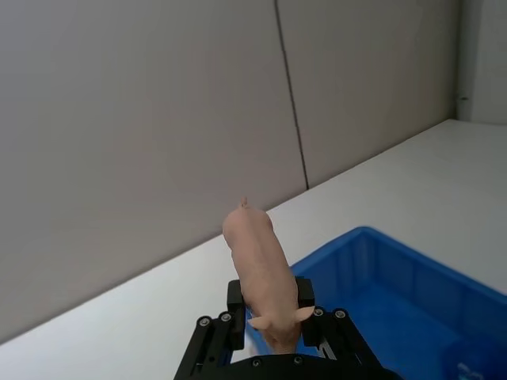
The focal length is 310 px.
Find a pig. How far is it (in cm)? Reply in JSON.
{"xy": [266, 277], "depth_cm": 15.5}
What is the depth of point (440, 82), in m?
0.682
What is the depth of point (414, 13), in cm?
58.6
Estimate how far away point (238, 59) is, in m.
0.454
